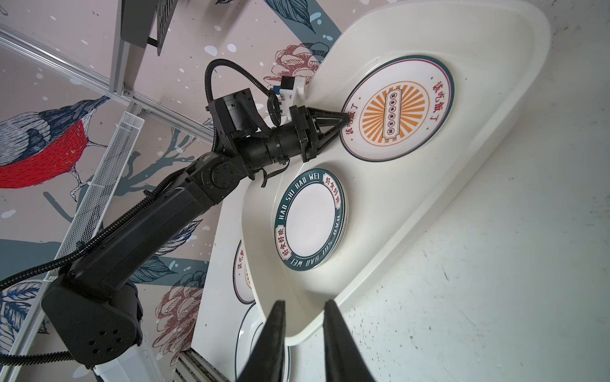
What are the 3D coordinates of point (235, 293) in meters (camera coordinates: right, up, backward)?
(-0.170, -0.248, -0.537)

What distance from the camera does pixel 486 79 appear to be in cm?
27.1

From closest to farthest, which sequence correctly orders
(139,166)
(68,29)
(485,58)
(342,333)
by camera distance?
(342,333) → (485,58) → (68,29) → (139,166)

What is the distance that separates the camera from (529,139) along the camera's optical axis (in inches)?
9.06

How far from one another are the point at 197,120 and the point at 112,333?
2.417 ft

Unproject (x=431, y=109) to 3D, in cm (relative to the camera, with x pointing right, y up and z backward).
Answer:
(18.9, 10.7, -31.6)

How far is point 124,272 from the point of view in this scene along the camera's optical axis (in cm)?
28.2

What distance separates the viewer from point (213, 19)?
512 millimetres

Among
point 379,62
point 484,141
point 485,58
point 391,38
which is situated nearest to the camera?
point 484,141

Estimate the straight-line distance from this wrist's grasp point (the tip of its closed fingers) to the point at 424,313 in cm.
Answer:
23.2

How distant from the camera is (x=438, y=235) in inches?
10.49

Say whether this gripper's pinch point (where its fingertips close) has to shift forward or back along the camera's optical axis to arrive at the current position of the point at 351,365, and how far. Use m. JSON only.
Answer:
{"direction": "back", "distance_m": 0.033}

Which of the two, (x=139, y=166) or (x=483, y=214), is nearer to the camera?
(x=483, y=214)

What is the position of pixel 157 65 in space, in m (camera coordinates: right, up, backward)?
(-0.437, 0.341, -0.639)

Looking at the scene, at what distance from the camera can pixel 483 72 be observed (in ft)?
0.896

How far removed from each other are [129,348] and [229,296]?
1.019 ft

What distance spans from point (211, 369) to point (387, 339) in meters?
0.512

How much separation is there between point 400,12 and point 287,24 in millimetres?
286

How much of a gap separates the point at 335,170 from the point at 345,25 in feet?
1.054

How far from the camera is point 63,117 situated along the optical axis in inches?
24.64

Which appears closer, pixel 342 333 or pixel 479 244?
pixel 342 333

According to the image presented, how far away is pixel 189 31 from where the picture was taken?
0.542 m

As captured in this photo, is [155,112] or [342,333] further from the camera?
[155,112]

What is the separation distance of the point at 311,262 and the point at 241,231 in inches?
6.91

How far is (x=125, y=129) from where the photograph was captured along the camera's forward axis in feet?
2.199

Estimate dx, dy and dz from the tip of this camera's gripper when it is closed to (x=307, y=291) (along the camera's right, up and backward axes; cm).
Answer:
(0.8, -12.4, -29.2)

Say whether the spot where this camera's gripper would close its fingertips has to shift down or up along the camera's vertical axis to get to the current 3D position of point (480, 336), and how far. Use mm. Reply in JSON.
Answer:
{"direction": "down", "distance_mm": 89}
